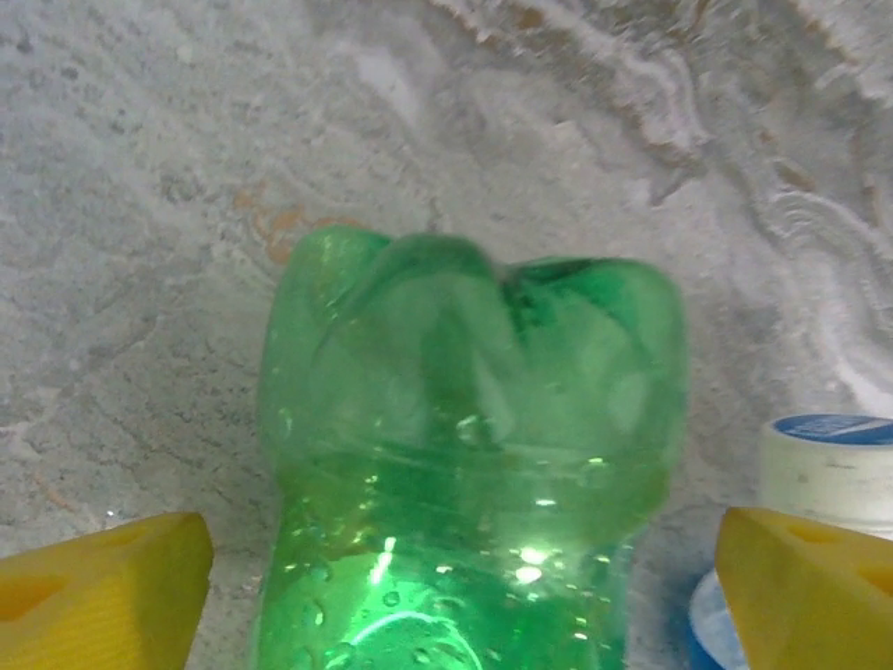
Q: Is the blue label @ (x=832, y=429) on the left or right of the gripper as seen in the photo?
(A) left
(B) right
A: (B) right
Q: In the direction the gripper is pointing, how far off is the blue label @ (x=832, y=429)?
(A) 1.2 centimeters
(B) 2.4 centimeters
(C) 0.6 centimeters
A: (B) 2.4 centimeters
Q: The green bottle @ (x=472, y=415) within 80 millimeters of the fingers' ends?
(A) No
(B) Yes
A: (B) Yes
